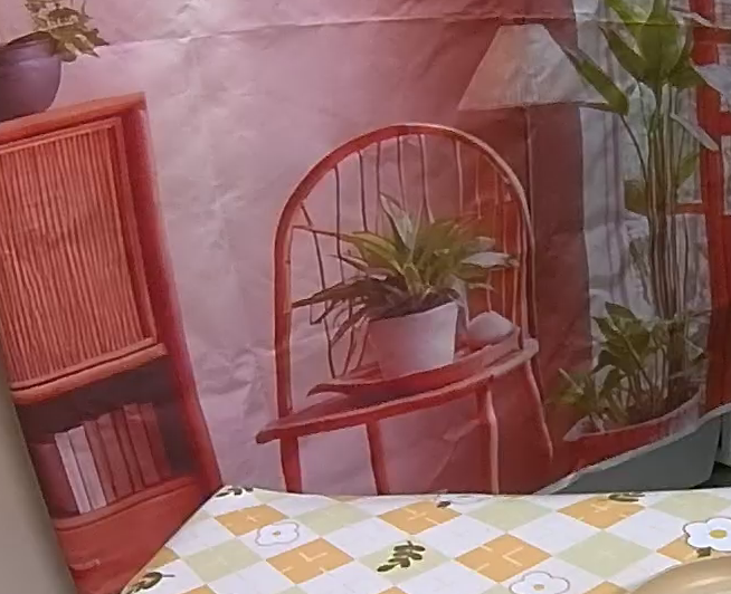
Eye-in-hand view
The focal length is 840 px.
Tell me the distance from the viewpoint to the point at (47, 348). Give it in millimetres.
That's 895 mm.
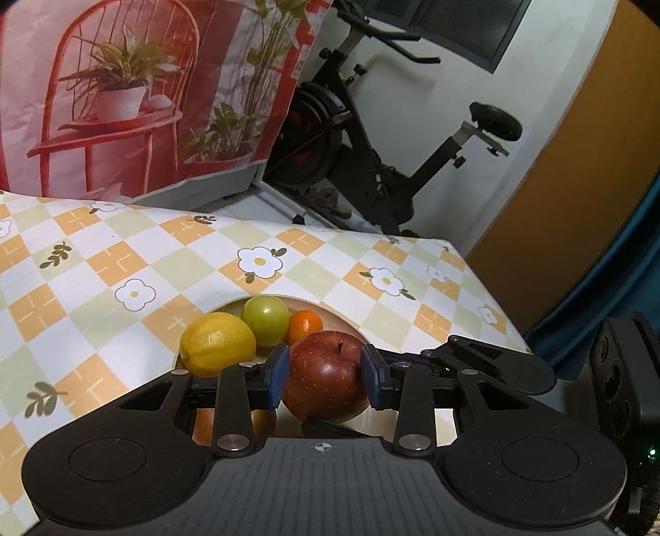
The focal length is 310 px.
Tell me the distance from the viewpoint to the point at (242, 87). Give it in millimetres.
That's 849 mm.
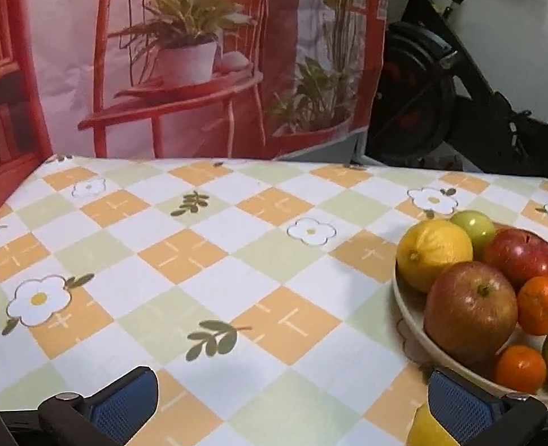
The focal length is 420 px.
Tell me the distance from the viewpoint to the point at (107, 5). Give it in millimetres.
That's 630 mm.
